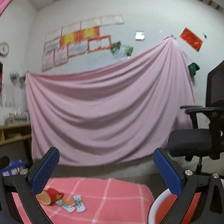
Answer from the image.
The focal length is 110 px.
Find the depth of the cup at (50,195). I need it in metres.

0.21 m

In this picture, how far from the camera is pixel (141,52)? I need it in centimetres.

108 cm

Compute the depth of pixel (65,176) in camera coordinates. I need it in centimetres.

114 cm

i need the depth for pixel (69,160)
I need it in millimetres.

1023 mm

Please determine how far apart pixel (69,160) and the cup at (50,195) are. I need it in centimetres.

90 cm

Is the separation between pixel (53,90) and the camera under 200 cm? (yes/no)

yes

